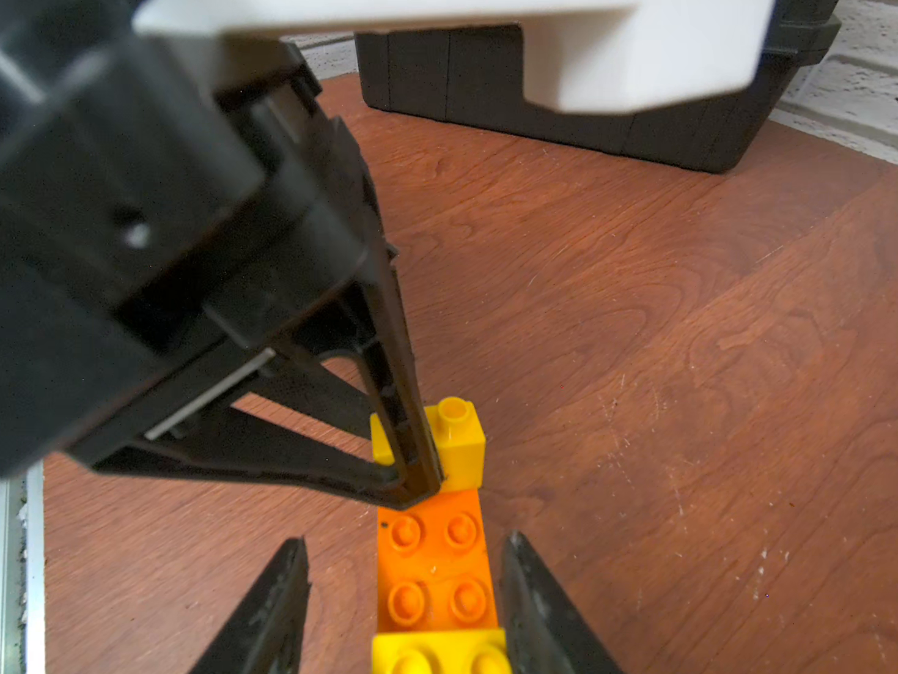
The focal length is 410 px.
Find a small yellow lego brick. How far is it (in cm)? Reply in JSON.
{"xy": [428, 665], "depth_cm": 8.4}
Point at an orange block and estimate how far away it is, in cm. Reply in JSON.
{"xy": [433, 548], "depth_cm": 11.0}
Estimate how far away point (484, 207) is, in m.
0.339
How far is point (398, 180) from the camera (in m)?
0.367
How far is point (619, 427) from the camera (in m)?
0.208
